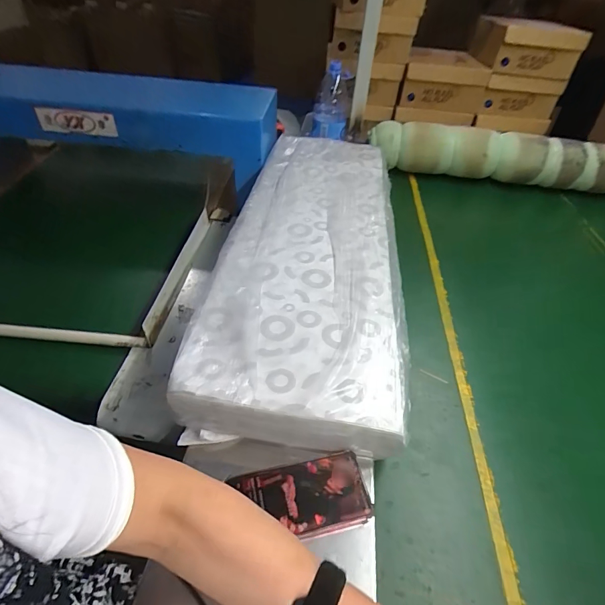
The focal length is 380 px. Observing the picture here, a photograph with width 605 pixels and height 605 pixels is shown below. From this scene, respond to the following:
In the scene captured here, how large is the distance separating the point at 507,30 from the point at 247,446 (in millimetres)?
1330

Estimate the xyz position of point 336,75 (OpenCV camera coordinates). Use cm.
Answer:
(9.4, -63.5, 105.5)

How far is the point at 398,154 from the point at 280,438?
0.956 metres

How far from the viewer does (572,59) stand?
108.3 cm

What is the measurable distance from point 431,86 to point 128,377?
46.63 inches

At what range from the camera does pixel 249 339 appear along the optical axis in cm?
51.5

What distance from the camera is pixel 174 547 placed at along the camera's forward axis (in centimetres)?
28.0

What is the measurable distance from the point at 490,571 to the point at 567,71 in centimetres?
132.3

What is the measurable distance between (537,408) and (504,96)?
3.456ft

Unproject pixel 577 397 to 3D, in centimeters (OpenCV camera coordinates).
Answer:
(44.9, 15.4, 61.6)

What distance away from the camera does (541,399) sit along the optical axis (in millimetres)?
606

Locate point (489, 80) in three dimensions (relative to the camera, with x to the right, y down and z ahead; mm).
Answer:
(579, -687, 1169)

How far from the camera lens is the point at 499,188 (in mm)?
1196

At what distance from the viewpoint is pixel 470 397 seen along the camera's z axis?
59.7cm

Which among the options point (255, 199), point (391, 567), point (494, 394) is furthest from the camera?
point (255, 199)

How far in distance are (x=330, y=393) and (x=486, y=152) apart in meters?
1.026

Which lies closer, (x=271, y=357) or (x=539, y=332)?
(x=271, y=357)

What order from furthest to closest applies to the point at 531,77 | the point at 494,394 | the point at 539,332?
the point at 531,77
the point at 539,332
the point at 494,394

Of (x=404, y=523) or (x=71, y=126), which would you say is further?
(x=71, y=126)

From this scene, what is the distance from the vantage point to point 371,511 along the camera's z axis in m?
0.429

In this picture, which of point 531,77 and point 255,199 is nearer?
point 255,199

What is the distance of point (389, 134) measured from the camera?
1118mm

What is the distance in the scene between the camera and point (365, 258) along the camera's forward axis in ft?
2.206
